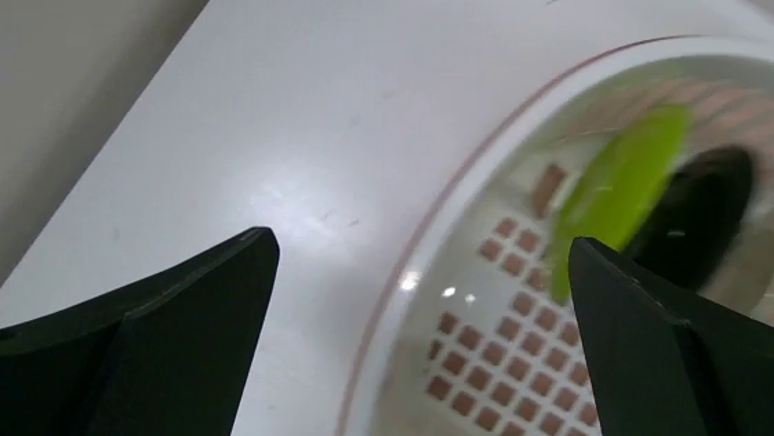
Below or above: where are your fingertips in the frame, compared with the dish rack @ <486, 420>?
Above.

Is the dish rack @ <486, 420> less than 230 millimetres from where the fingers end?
No.

